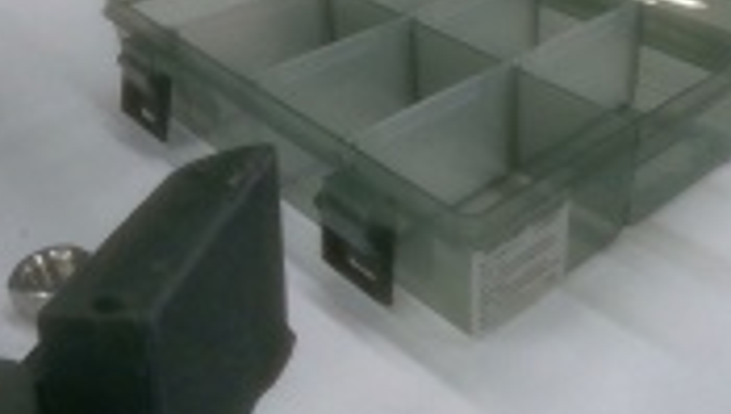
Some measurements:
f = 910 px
What depth does the camera see the point at (127, 261) at?
A. 13.2 centimeters
B. 4.4 centimeters
C. 7.6 centimeters
D. 2.6 centimeters
=> C.
What is the distance between the camera and the point at (528, 60)?
A. 65.1 centimeters
B. 100.4 centimeters
C. 27.3 centimeters
D. 42.2 centimeters
=> C.
what depth is the point at (591, 27) at
A. 7.2 centimeters
B. 14.4 centimeters
C. 28.6 centimeters
=> C.
So which is further, the point at (494, 232) or the point at (403, 14)?
A. the point at (403, 14)
B. the point at (494, 232)
=> A.
Tell me the distance from the camera to the point at (474, 169).
A. 48.2 centimeters
B. 27.8 centimeters
C. 16.0 centimeters
=> B.
Find out if the point at (14, 207) is farther than 15 centimeters from the camera
A. No
B. Yes
=> B.
